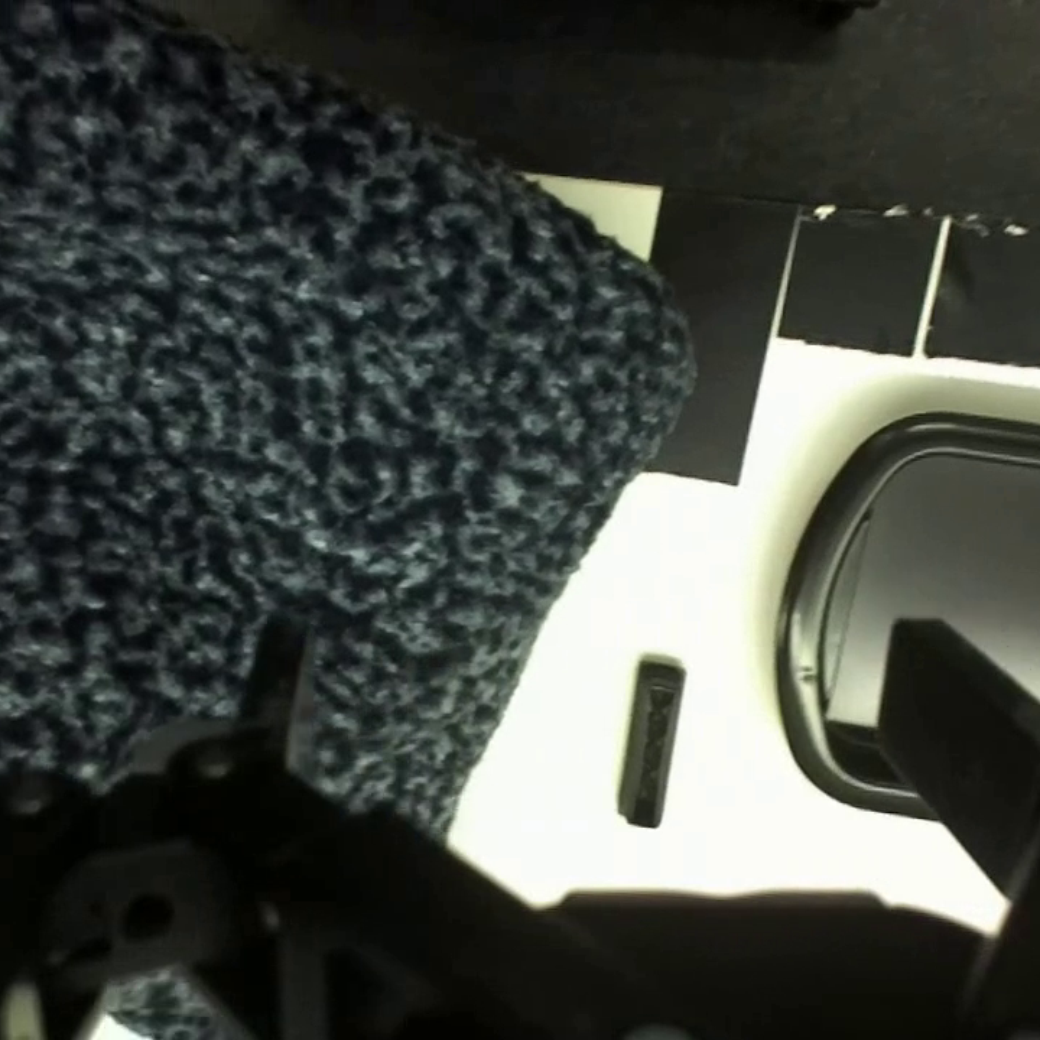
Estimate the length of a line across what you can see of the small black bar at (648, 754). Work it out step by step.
Real size ≈ 7.0 cm
Endpoints: (638, 825), (663, 658)
Size in pixels = sqrt((663 - 638)^2 + (825 - 658)^2) = 169 px
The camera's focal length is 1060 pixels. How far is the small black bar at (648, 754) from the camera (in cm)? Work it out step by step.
Distance from the camera = focal length * real size / size in pixels = 1060 * 7.0 / 169 = 43.9 cm
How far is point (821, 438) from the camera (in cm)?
39.0
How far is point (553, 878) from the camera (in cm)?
44.0
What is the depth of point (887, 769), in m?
0.394
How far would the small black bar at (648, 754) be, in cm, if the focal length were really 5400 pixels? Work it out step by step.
Distance from the camera = focal length * real size / size in pixels = 5400 * 7.0 / 169 = 223.7 cm
